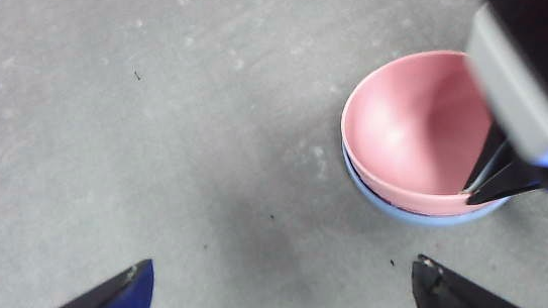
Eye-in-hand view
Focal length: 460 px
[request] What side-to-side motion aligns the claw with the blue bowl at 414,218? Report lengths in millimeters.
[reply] Right 116 millimeters.
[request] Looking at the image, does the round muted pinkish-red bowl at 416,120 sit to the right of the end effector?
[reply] Yes.
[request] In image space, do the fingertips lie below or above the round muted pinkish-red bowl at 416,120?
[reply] Below.
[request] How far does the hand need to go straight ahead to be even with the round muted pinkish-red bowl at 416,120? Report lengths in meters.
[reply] Approximately 0.327 meters.
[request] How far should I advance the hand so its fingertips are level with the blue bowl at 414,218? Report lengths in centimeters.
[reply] Approximately 25.5 centimeters.
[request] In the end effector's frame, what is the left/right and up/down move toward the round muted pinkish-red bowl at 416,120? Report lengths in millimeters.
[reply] Right 129 millimeters, down 32 millimeters.
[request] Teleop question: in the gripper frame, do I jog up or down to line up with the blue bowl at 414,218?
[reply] Down.
